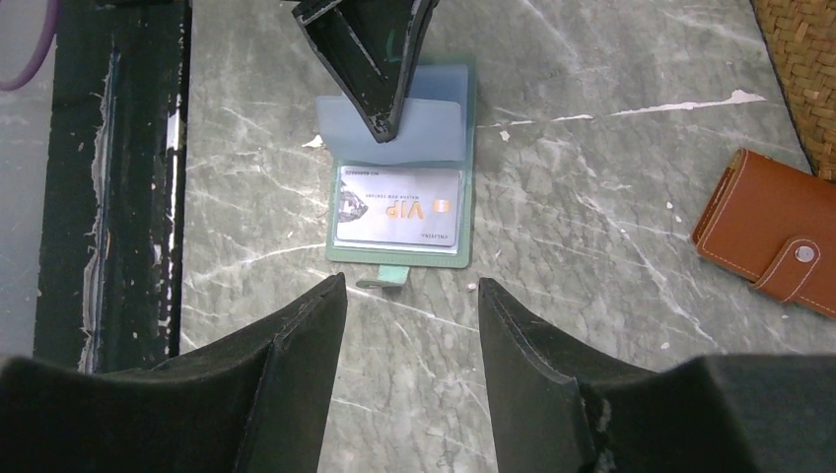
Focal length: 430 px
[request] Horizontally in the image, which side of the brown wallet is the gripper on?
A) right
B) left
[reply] B
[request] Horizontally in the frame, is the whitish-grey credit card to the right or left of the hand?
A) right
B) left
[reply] B
